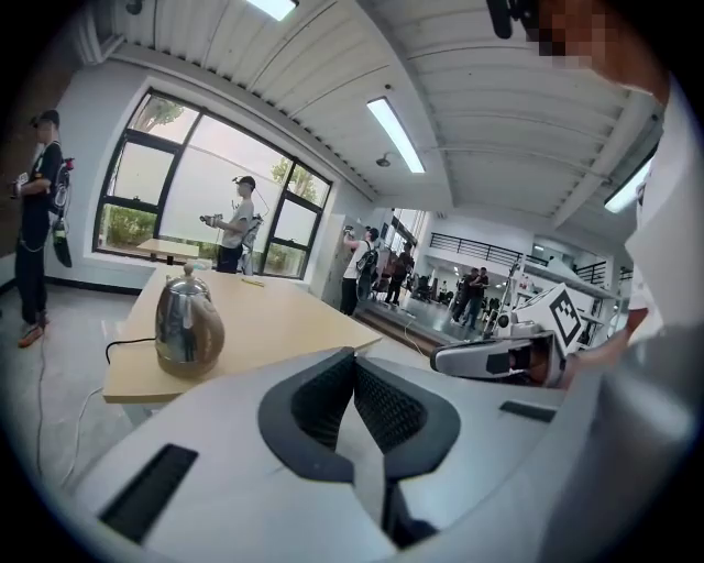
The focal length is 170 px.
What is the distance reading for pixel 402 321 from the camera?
3184 millimetres

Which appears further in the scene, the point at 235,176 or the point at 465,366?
the point at 235,176

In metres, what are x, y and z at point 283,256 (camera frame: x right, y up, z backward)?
(-1.290, 0.371, -2.928)

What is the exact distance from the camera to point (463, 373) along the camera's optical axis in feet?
0.40

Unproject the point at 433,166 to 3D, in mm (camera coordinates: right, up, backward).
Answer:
(1230, 1676, -2101)

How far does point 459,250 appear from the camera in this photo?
195.20 inches

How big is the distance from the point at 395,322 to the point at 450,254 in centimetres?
358.9

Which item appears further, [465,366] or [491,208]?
[491,208]

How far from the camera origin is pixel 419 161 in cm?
170.4

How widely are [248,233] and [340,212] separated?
2.04 meters

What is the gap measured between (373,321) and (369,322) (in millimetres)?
88

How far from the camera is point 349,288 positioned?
106.34 inches

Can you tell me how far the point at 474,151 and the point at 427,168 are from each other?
2.738 ft

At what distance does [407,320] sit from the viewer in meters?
3.27

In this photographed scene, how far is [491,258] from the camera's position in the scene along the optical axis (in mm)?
4437

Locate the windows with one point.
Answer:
[198, 176]

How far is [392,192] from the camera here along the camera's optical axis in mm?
3517

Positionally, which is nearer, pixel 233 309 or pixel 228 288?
pixel 233 309
